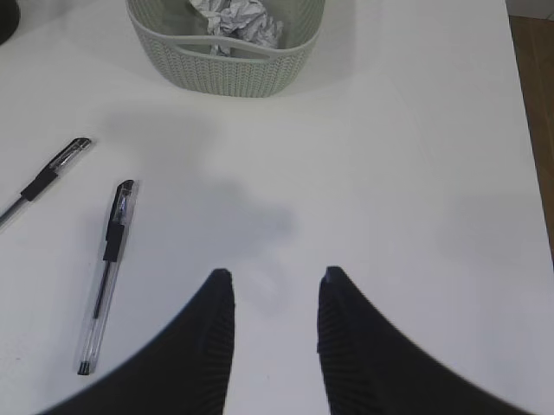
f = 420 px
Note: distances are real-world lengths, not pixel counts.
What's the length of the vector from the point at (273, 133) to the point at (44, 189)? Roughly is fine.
20cm

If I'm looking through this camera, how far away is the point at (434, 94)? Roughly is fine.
42cm

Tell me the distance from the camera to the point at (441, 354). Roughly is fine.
34cm

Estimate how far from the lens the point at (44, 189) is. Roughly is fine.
35cm

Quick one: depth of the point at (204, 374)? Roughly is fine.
7cm

